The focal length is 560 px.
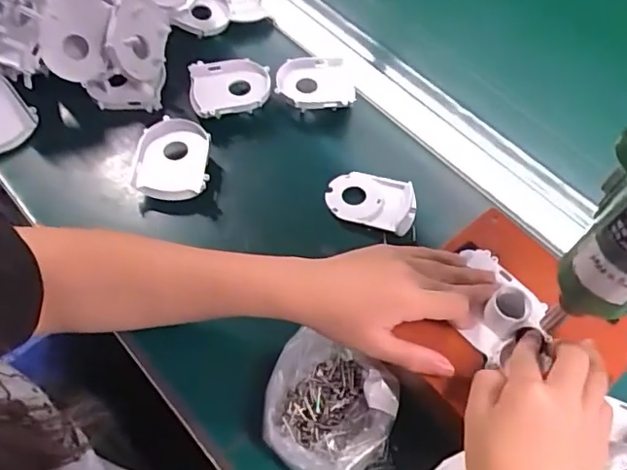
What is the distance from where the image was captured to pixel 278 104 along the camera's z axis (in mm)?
575

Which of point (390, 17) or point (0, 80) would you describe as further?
point (390, 17)

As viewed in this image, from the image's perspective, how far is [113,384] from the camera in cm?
58.0

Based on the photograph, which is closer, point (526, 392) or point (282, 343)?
point (526, 392)

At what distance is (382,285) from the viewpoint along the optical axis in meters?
0.372

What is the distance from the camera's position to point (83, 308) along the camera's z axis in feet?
1.304

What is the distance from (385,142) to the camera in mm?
583

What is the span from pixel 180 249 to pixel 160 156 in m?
0.151

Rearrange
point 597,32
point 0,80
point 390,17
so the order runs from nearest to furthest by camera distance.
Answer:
1. point 0,80
2. point 597,32
3. point 390,17

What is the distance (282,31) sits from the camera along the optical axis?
0.645m

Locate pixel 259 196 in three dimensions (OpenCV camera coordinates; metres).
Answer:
(-0.052, -0.037, 0.532)

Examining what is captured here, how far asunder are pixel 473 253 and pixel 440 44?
0.707 m

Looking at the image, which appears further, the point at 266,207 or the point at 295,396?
the point at 266,207

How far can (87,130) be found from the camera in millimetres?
560

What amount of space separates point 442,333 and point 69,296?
26.4 centimetres

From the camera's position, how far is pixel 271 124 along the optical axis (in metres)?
0.574

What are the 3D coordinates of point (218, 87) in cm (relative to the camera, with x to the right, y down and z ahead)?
(-9.8, -15.2, 57.7)

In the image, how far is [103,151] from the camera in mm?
547

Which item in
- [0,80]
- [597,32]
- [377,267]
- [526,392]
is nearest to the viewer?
[526,392]

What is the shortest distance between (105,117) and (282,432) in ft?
1.209

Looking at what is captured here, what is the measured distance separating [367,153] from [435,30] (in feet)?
1.786

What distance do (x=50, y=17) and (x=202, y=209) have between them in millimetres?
211

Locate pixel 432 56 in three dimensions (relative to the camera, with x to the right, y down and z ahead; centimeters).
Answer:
(22.6, -33.9, 106.5)
